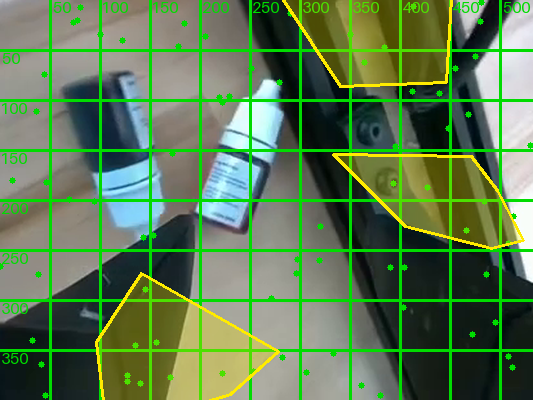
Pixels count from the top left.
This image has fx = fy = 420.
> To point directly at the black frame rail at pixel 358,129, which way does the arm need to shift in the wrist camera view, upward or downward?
Shift up, then it points at the black frame rail at pixel 358,129.
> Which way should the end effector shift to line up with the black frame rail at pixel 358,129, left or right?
Should be right.
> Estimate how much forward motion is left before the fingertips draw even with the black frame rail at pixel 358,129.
37 millimeters or so.
